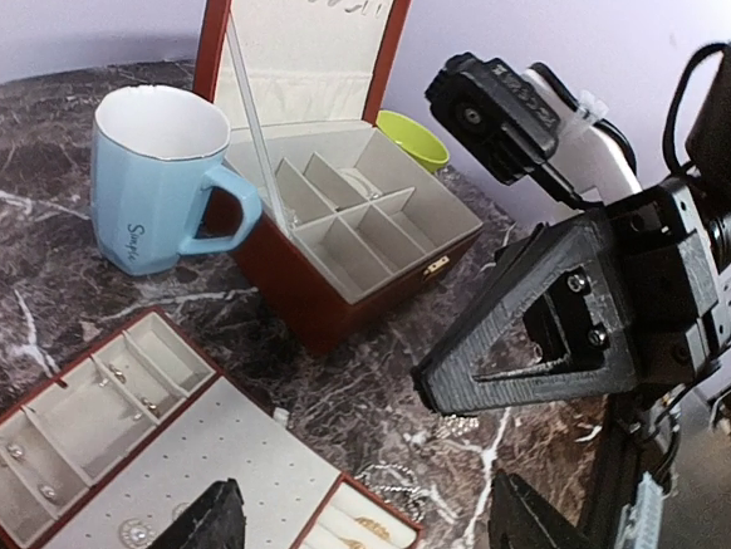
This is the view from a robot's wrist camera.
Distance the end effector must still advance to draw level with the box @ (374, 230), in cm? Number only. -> 32.7
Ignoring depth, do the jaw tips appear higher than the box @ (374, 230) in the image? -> no
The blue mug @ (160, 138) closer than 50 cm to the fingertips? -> yes
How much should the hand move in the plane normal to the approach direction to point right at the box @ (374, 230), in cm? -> right: 1.2, then down: 4.2
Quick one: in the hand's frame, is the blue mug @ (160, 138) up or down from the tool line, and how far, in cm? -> up: 6.5
